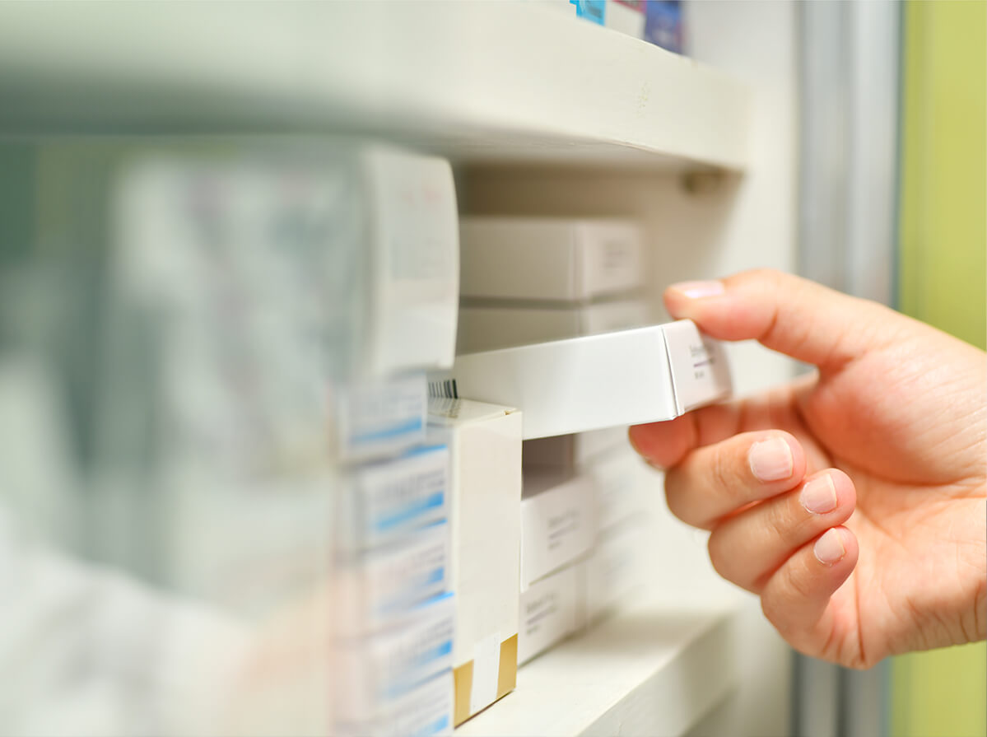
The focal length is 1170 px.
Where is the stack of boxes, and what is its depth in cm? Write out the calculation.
Location: (571, 466)
Edges: (544, 221), (579, 624)
Apparent size = √((579 - 544)² + (624 - 221)²) = 405 px
Real size ≈ 14.0 cm
Distance = focal length · real size / apparent size = 1170 · 14.0 / 405 = 40.4 cm
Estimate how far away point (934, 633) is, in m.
0.36
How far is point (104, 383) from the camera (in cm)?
45.0
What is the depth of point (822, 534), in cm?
33.4
